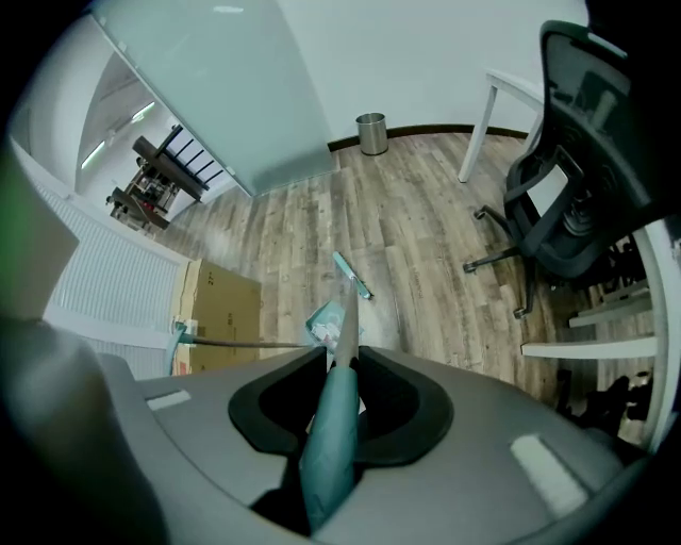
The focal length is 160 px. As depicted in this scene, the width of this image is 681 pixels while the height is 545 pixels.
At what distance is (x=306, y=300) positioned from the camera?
0.906 meters

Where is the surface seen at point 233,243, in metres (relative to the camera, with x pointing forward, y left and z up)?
(1.257, 0.979, 0.222)

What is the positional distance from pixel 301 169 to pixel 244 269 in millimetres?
955

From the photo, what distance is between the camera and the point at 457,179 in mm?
946

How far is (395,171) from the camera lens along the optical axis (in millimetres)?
1091

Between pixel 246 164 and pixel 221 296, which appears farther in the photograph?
pixel 246 164

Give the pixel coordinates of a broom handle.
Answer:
(325, 447)

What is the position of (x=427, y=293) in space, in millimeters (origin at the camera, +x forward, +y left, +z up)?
(763, -429, -129)

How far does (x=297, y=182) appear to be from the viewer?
1.313m

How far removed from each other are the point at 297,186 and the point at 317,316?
3.636ft

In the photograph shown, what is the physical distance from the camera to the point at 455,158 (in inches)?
40.02

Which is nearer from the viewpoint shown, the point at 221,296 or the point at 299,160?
the point at 221,296

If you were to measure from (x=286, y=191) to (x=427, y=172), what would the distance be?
117.1 centimetres

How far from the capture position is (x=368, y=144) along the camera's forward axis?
114.0 centimetres

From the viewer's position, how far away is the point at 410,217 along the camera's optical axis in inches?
36.62

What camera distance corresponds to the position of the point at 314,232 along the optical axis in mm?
1061

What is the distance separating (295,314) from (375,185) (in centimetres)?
102.9

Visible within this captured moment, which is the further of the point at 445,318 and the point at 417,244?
the point at 417,244
